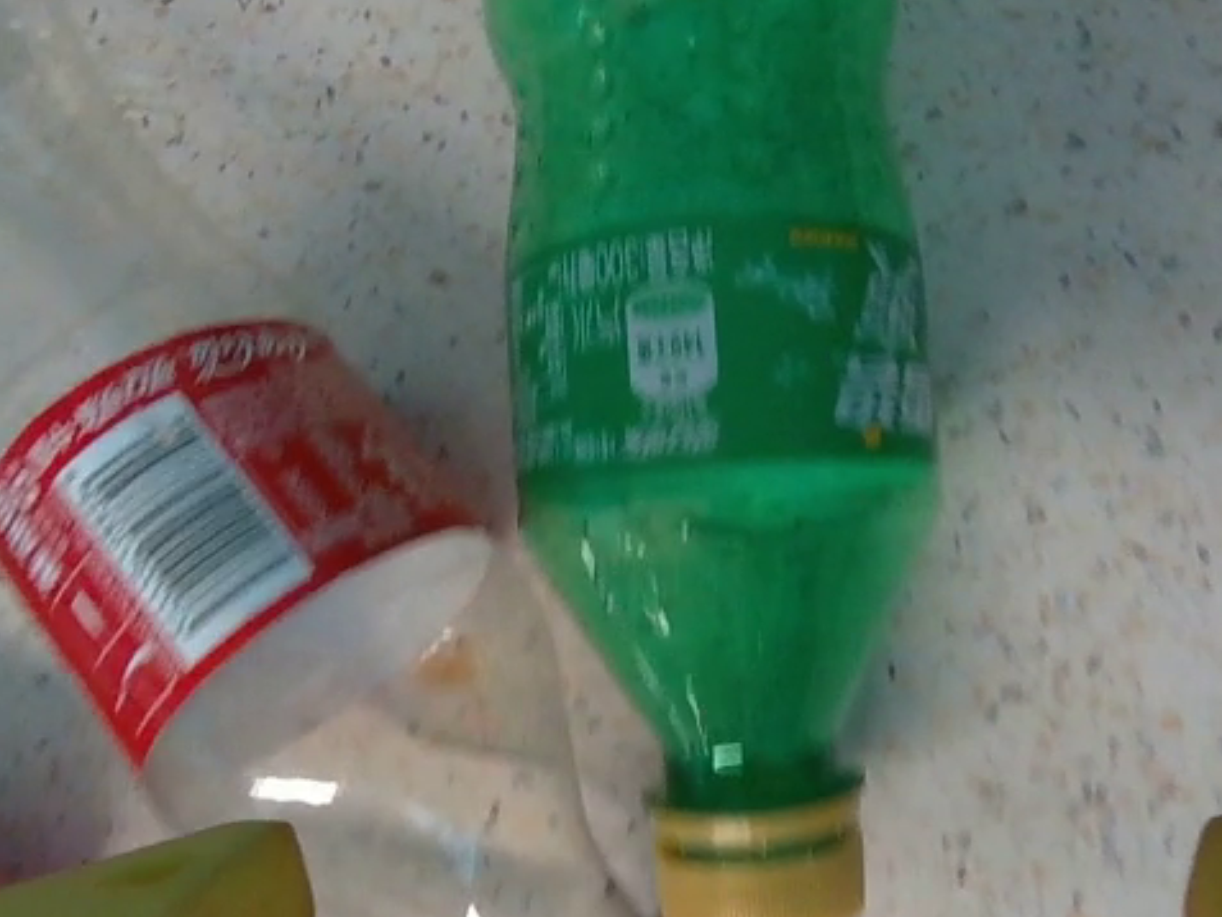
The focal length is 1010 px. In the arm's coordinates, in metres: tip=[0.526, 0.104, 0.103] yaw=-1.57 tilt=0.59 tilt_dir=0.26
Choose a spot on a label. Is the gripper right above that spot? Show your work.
Label: at (211, 477)
Going straight down, the gripper lands at: (797, 793)
Error right in the picture ≈ -0.077 m
Error up in the picture ≈ 0.043 m
Picture right, in the arm's axes = (cos(yaw), sin(yaw)) = (cos(-1.57), sin(-1.57)) = (0.001, -1.000)
Picture up, in the arm's axes = (-sin(yaw), cos(yaw)) = (1.000, 0.001)
Move = error right × picture right + error up × picture up = -0.077 × (0.001, -1.000) + 0.043 × (1.000, 0.001) = (0.043, 0.077) m
Goal = tip + move = (0.526, 0.104) + (0.043, 0.077) = (0.569, 0.181) m
Distance to move = √(0.043² + 0.077²) = 0.088 m
Lined up (within 0.02 m)? 0.088 ≥ 0.02, so no
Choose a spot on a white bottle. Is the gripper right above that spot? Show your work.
White bottle: at (234, 546)
Going straight down, the gripper lands at: (797, 793)
Error right in the picture ≈ -0.073 m
Error up in the picture ≈ 0.034 m
Picture right, in the arm's axes = (cos(yaw), sin(yaw)) = (cos(-1.57), sin(-1.57)) = (0.001, -1.000)
Picture up, in the arm's axes = (-sin(yaw), cos(yaw)) = (1.000, 0.001)
Move = error right × picture right + error up × picture up = -0.073 × (0.001, -1.000) + 0.034 × (1.000, 0.001) = (0.034, 0.073) m
Goal = tip + move = (0.526, 0.104) + (0.034, 0.073) = (0.560, 0.177) m
Distance to move = √(0.034² + 0.073²) = 0.081 m
Lined up (within 0.02 m)? 0.081 ≥ 0.02, so no
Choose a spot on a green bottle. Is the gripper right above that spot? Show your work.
Green bottle: at (723, 385)
Going straight down, the gripper lands at: (797, 793)
Error right in the picture ≈ -0.006 m
Error up in the picture ≈ 0.051 m
Picture right, in the arm's axes = (cos(yaw), sin(yaw)) = (cos(-1.57), sin(-1.57)) = (0.001, -1.000)
Picture up, in the arm's axes = (-sin(yaw), cos(yaw)) = (1.000, 0.001)
Move = error right × picture right + error up × picture up = -0.006 × (0.001, -1.000) + 0.051 × (1.000, 0.001) = (0.051, 0.006) m
Goal = tip + move = (0.526, 0.104) + (0.051, 0.006) = (0.577, 0.110) m
Distance to move = √(0.051² + 0.006²) = 0.051 m
Lined up (within 0.02 m)? 0.051 ≥ 0.02, so no
